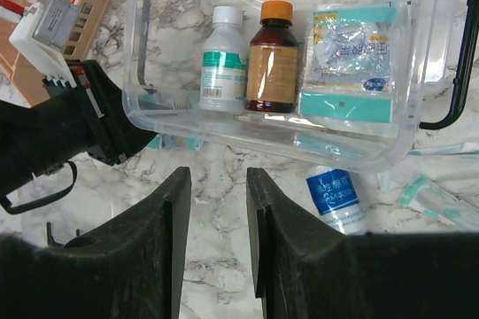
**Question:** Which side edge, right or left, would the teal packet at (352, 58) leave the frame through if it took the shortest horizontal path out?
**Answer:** Right.

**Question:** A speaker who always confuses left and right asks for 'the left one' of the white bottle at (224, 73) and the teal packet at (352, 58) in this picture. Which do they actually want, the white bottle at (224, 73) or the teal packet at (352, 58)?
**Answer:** The teal packet.

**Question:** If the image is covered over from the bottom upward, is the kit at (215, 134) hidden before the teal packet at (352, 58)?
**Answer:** Yes.

